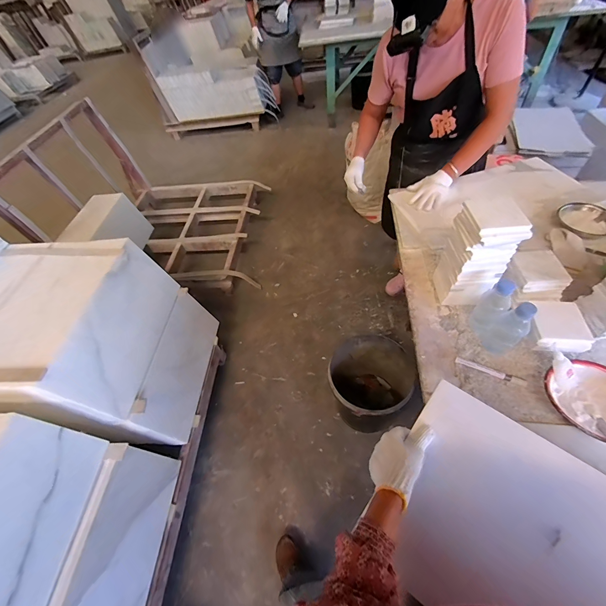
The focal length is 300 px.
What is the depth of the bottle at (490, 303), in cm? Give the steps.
Edges: (470, 326), (515, 284)
Actual size ≈ 14.4 cm
Size in the image = √((515 − 470)² + (326 − 284)²) = 62 px
Distance from the camera = focal length × actual size ÷ size in the image = 300 × 14.4 ÷ 62 = 69.7 cm
